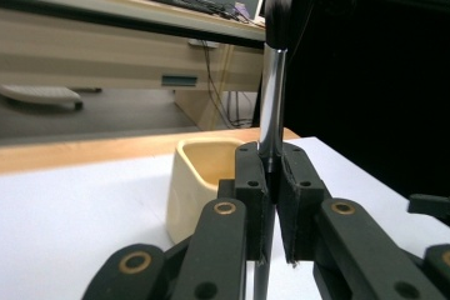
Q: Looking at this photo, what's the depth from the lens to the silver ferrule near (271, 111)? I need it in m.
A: ~0.090 meters
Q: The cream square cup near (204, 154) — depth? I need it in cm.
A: ~29.2 centimeters
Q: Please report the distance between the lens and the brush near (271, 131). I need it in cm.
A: ~9.3 centimeters
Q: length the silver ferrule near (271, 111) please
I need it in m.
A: ~0.041 meters
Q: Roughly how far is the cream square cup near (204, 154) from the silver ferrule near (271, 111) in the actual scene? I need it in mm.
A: ~209 millimeters
